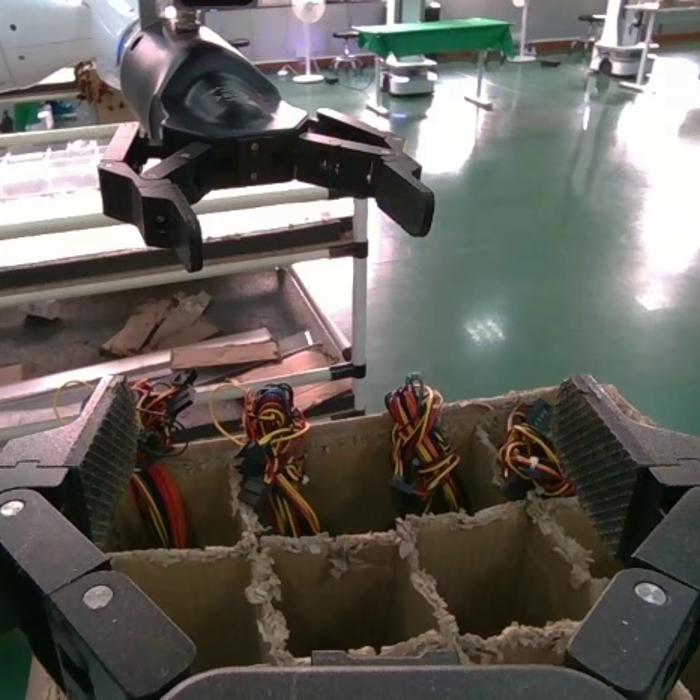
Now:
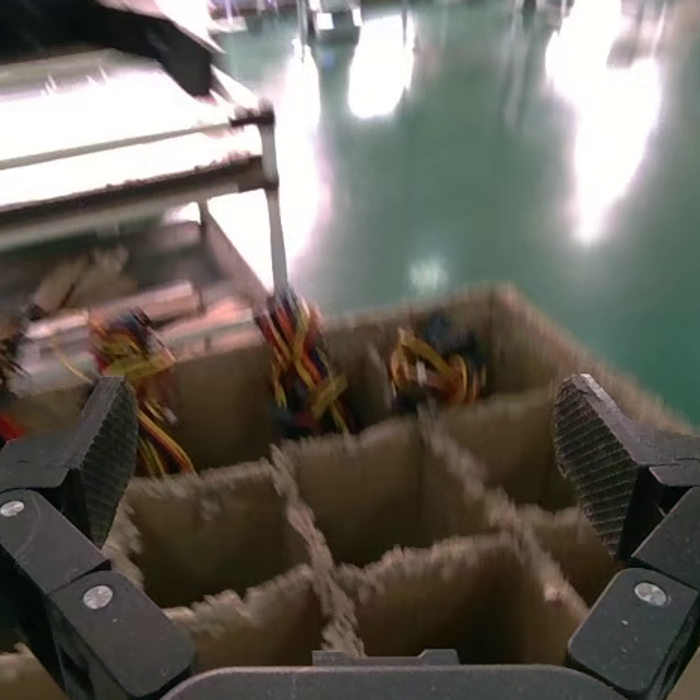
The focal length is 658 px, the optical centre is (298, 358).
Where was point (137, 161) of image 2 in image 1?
[238, 219]
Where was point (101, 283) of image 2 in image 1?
[182, 324]
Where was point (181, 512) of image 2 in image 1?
[312, 567]
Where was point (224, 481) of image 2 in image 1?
[353, 543]
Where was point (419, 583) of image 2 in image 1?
[534, 654]
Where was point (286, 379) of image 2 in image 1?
[404, 452]
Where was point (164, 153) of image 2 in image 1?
[262, 214]
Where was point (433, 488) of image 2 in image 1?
[536, 565]
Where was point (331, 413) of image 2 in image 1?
[442, 485]
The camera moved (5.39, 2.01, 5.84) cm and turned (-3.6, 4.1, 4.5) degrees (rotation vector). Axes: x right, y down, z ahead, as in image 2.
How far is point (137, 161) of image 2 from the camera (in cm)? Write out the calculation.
In image 1: (238, 219)
Lens distortion: small
Corrected for the turn = (238, 219) rotated by (3.6, -4.1, -4.5) degrees = (176, 181)
Parallax in x = 176 - 137 = 39 px
Pixels from centre = 176 - 298 = -122 px
Depth = (focal length · move right - pixels from centre · move ahead) / parallax = (658 · 5.39 - (-122) · 5.84) / 39 = (3546.62 - (-712.48)) / 39 = 4259.1 / 39 = 109.2 cm
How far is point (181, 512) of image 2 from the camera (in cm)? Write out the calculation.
In image 1: (312, 567)
Lens distortion: small
Corrected for the turn = (312, 567) rotated by (3.6, -4.1, -4.5) degrees = (280, 523)
Parallax in x = 280 - 181 = 99 px
Pixels from centre = 280 - 298 = -18 px
Depth = (focal length · move right - pixels from centre · move ahead) / parallax = (658 · 5.39 - (-18) · 5.84) / 99 = (3546.62 - (-105.12)) / 99 = 3651.74 / 99 = 36.9 cm
